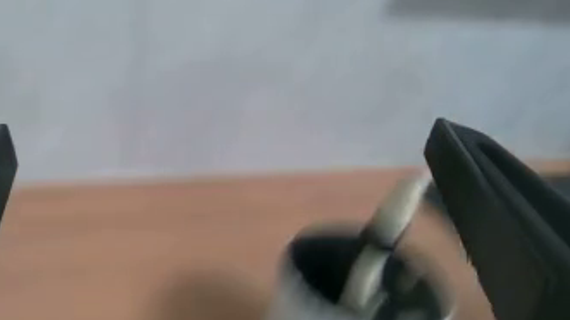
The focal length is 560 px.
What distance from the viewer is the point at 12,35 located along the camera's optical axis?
0.72 m

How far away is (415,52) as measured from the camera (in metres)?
1.06

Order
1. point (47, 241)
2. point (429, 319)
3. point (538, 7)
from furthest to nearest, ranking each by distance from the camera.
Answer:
point (538, 7) → point (47, 241) → point (429, 319)

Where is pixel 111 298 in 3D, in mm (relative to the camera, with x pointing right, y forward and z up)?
(-204, 629, -163)

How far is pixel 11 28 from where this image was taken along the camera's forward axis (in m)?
0.72

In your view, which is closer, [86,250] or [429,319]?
[429,319]

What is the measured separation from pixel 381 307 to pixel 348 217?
43.2cm

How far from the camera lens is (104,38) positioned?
786mm

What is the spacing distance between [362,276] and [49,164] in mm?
567

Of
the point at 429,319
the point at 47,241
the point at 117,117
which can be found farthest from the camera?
the point at 117,117

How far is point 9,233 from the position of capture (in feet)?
2.22

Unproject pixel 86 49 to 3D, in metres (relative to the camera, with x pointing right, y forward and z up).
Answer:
(-0.289, 0.782, 0.162)

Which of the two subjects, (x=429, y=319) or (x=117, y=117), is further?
(x=117, y=117)

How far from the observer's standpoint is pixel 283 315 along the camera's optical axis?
50.0 centimetres

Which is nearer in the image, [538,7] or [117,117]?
[117,117]

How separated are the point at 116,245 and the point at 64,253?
2.75 inches

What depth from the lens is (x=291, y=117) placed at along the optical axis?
1011 millimetres

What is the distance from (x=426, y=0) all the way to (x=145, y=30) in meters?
0.49

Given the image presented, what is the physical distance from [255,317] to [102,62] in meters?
0.43

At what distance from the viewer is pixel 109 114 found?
2.791 feet

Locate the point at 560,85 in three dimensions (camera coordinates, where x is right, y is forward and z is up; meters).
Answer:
(0.558, 1.277, 0.154)

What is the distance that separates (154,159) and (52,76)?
22.8 centimetres

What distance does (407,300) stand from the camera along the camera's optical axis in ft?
1.60
